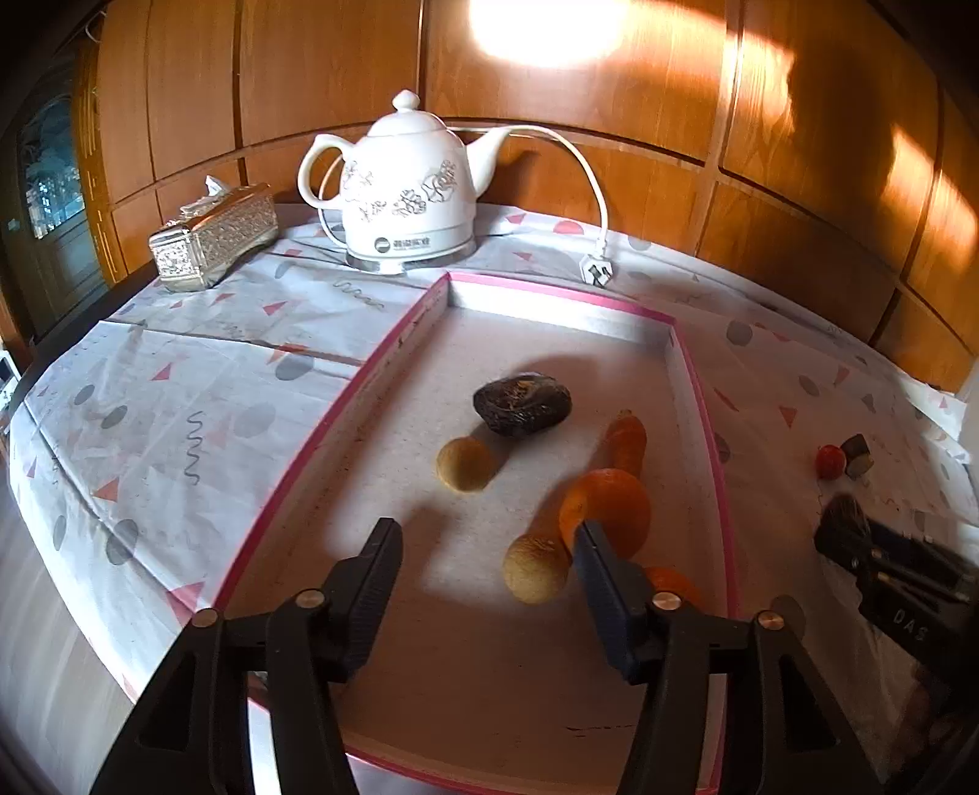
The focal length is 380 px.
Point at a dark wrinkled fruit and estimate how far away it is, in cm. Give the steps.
Position in the image: (525, 404)
Opposite edges: (480, 416), (568, 392)
Size in pixels = √((568 − 480)² + (416 − 392)²) = 91 px
True size ≈ 4.7 cm
Distance = focal length × true size ÷ size in pixels = 380 × 4.7 ÷ 91 = 19.6 cm
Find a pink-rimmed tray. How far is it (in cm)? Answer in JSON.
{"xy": [477, 691], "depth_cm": 11.3}
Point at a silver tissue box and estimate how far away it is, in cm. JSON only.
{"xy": [195, 249], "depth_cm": 31.7}
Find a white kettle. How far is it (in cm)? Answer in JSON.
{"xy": [413, 183], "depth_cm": 29.5}
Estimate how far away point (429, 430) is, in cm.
20.1
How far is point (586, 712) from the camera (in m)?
0.107
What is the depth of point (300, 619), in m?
0.066
